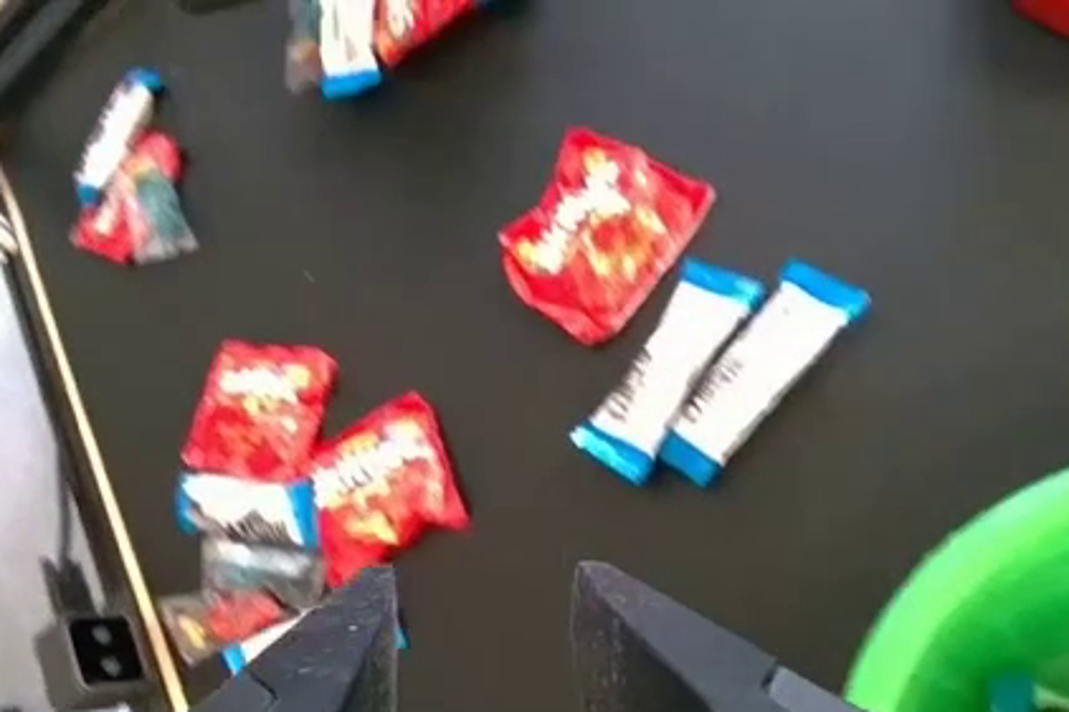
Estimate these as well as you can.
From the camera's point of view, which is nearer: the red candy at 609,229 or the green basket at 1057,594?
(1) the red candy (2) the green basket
(2) the green basket
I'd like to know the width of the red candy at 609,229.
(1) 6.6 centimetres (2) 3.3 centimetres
(1) 6.6 centimetres
